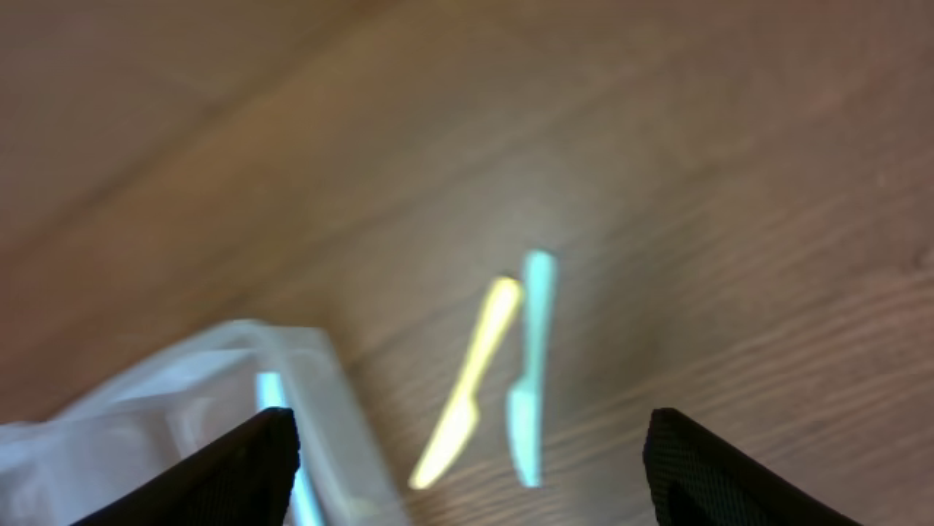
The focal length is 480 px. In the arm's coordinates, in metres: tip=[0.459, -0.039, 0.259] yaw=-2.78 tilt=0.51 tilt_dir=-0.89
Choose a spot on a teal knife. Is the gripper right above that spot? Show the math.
Teal knife: at (531, 364)
Going straight down, the gripper lands at: (526, 327)
Error right in the image ~ 0.003 m
Error up in the image ~ -0.028 m
Image right, in the arm's axes = (cos(yaw), sin(yaw)) = (cos(-2.78), sin(-2.78)) = (-0.935, -0.354)
Image up, in the arm's axes = (-sin(yaw), cos(yaw)) = (0.354, -0.935)
Move = error right * image right + error up * image up = 0.003 * (-0.935, -0.354) + (-0.028) * (0.354, -0.935) = (-0.013, 0.025) m
Target = tip + move = (0.459, -0.039) + (-0.013, 0.025) = (0.446, -0.014) m
Distance to move = sqrt((-0.013)**2 + 0.025**2) = 0.028 m
Lined up (within 0.02 m)? 0.028 >= 0.02, so no
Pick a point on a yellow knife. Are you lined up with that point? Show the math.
Yellow knife: at (470, 383)
Going straight down, the gripper lands at: (526, 327)
Error right in the image ~ -0.044 m
Error up in the image ~ -0.044 m
Image right, in the arm's axes = (cos(yaw), sin(yaw)) = (cos(-2.78), sin(-2.78)) = (-0.935, -0.354)
Image up, in the arm's axes = (-sin(yaw), cos(yaw)) = (0.354, -0.935)
Move = error right * image right + error up * image up = -0.044 * (-0.935, -0.354) + (-0.044) * (0.354, -0.935) = (0.026, 0.057) m
Target = tip + move = (0.459, -0.039) + (0.026, 0.057) = (0.485, 0.018) m
Distance to move = sqrt(0.026**2 + 0.057**2) = 0.063 m
Lined up (within 0.02 m)? 0.063 >= 0.02, so no
